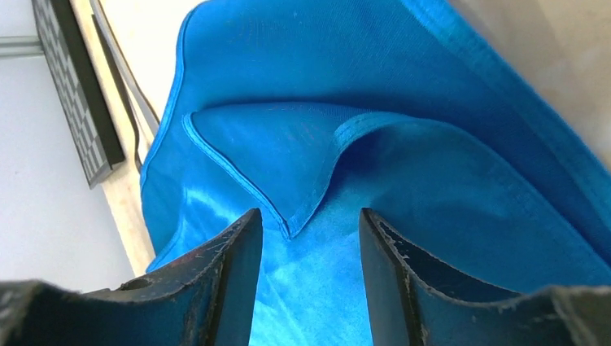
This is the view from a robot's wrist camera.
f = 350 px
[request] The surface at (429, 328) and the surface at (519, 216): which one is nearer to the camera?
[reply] The surface at (429, 328).
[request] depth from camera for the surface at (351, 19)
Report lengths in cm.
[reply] 12.3 cm.
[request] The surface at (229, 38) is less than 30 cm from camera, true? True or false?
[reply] True.
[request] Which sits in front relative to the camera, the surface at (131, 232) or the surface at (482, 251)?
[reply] The surface at (482, 251).
